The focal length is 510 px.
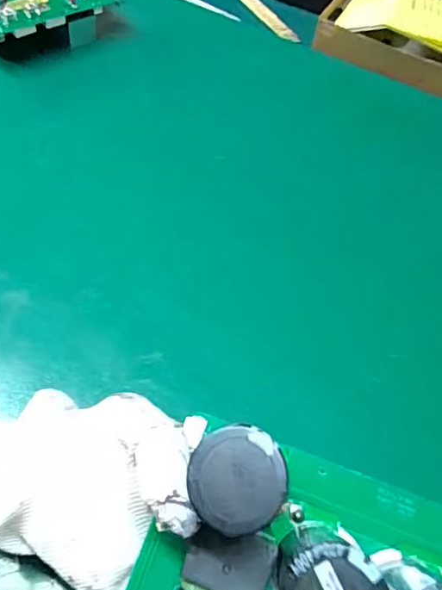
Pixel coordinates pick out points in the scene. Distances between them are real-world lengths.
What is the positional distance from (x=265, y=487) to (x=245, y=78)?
0.535 m

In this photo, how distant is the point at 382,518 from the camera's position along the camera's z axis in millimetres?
225

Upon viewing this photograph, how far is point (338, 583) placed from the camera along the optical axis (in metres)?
0.171

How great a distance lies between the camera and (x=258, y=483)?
0.591 feet

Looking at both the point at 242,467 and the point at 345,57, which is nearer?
the point at 242,467

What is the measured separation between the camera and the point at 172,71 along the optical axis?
606 mm

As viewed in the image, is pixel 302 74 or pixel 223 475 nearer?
pixel 223 475

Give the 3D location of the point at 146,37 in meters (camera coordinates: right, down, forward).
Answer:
(-0.090, -0.312, 0.595)

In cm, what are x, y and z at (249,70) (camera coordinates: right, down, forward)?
(3.5, -27.4, 60.0)

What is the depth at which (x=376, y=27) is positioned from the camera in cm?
57.0

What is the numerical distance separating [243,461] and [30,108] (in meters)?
0.528

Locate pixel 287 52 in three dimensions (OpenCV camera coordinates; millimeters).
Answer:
(81, -298, 599)

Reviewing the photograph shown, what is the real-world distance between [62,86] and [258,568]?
1.797 feet

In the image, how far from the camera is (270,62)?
1.957 feet

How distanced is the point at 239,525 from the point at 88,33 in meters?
0.563

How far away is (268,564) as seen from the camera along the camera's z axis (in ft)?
0.667

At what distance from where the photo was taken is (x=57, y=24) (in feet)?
1.756

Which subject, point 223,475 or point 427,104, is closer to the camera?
point 223,475

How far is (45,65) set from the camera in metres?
0.576

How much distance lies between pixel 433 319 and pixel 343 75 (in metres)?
0.300

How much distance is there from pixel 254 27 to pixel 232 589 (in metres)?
0.605
